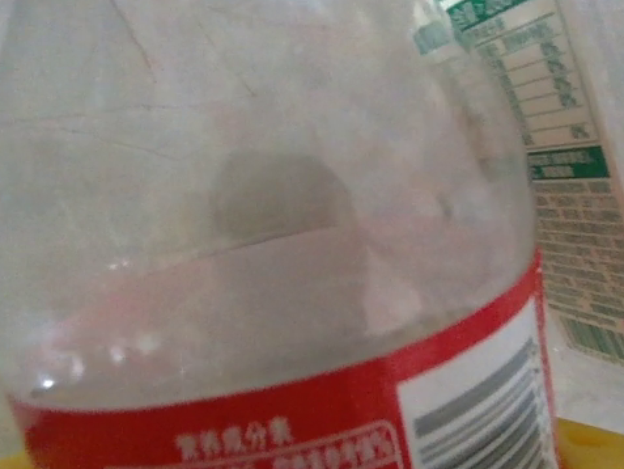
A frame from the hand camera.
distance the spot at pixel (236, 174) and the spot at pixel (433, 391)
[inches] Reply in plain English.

Measured point to point, the spot at pixel (236, 174) and the spot at pixel (433, 391) are 2.4 in apart.

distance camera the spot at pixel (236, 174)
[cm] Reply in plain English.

The z-distance from the camera to the spot at pixel (236, 174) is 9.3 cm.

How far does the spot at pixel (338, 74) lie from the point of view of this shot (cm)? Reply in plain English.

The distance between the lens and the spot at pixel (338, 74) is 9.8 cm.

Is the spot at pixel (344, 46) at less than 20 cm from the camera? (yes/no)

yes

